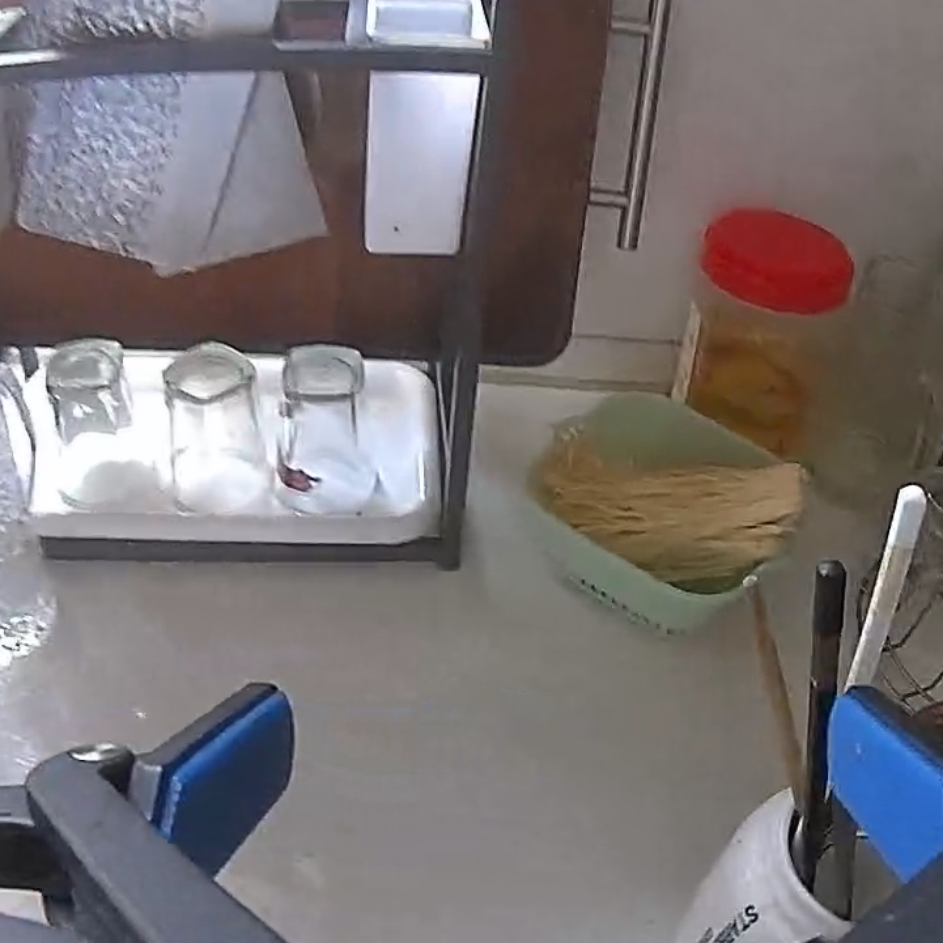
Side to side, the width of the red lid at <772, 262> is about nine centimetres.
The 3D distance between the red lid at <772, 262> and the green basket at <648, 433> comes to thirteen centimetres.
